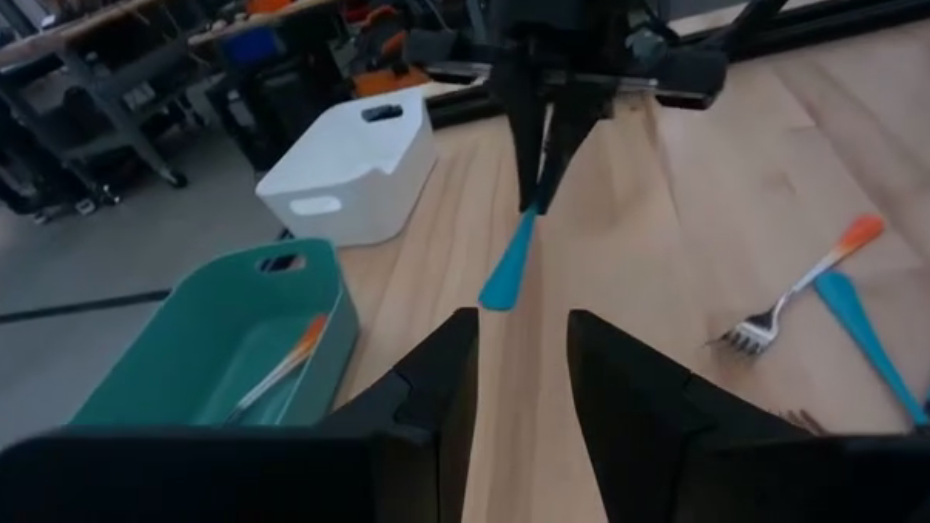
- Would packing the orange-handled fork at pixel 751,335 away shrink the tally of items left of the gripper in the camera's view?
A: no
B: yes
- A
- Starting a slow downward pan at the top of the picture, which would a viewer see before the other: the orange handle at pixel 864,229 or the orange-handled fork at pixel 751,335?
A: the orange-handled fork
B: the orange handle
- B
- If a loop walks image rows from top to bottom, which of the orange-handled fork at pixel 751,335 or the orange handle at pixel 864,229 does it hit first?
A: the orange handle
B: the orange-handled fork
- A
